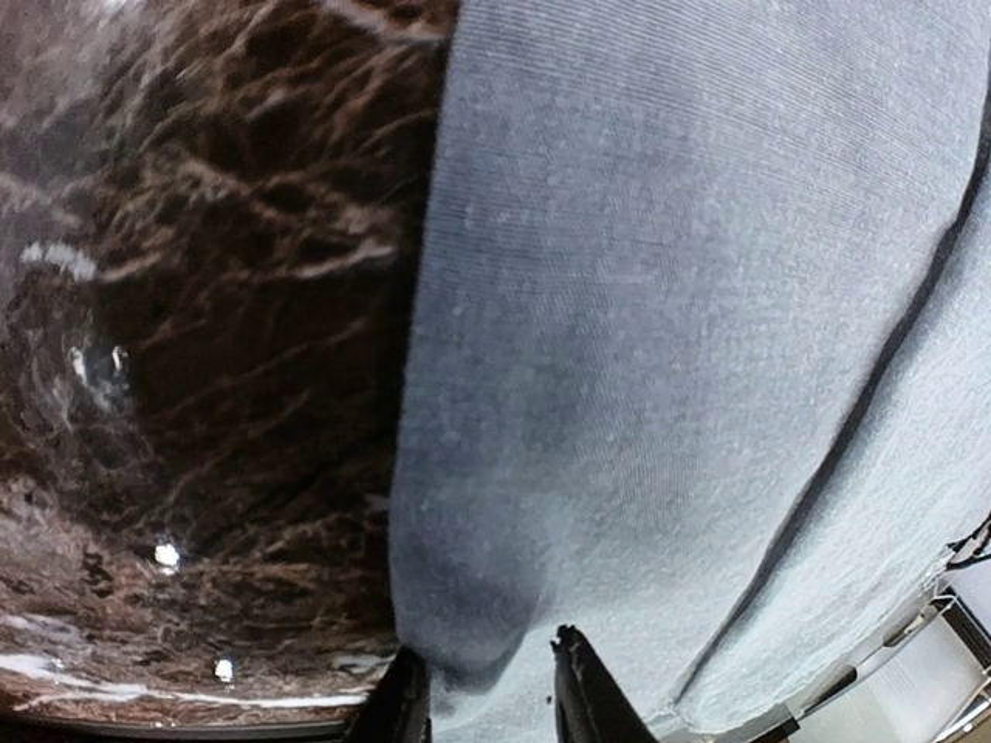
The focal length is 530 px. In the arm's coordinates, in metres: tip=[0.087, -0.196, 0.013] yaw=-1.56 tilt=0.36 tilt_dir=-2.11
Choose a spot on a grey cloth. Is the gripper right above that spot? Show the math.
Grey cloth: pixel (697, 202)
Spot straight below the gripper: (492, 649)
Gap right in the picture ≈ 0.027 m
Gap up in the picture ≈ 0.081 m
Picture right, in the arm's axes = (cos(yaw), sin(yaw)) = (cos(-1.56), sin(-1.56)) = (0.011, -1.000)
Picture up, in the arm's axes = (-sin(yaw), cos(yaw)) = (1.000, 0.011)
Move = gap right × picture right + gap up × picture up = 0.027 × (0.011, -1.000) + 0.081 × (1.000, 0.011) = (0.081, -0.026) m
Goal = tip + move = (0.087, -0.196) + (0.081, -0.026) = (0.168, -0.222) m
Length of the move = √(0.081² + (-0.026)²) = 0.085 m
Lined up (within 0.02 m)? 0.085 ≥ 0.02, so no
